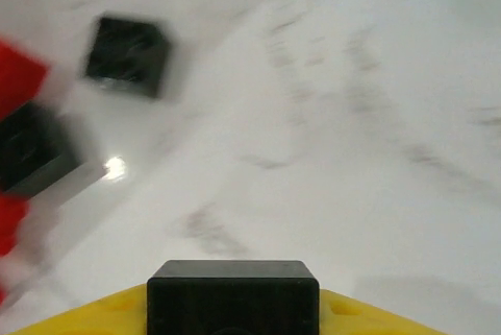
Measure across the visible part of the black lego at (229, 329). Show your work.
True size ≈ 2.9 cm
Edges: (147, 329), (318, 329)
Size in pixels = 318 − 147 = 171 px
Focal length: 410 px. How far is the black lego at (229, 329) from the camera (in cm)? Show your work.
Depth = focal length × true size / size in pixels = 410 × 2.9 / 171 = 7.0 cm
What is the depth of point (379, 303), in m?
0.160
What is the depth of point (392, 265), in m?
0.161
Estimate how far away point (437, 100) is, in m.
0.168
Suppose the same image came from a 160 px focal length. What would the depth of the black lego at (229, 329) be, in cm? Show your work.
Depth = focal length × true size / size in pixels = 160 × 2.9 / 171 = 2.7 cm
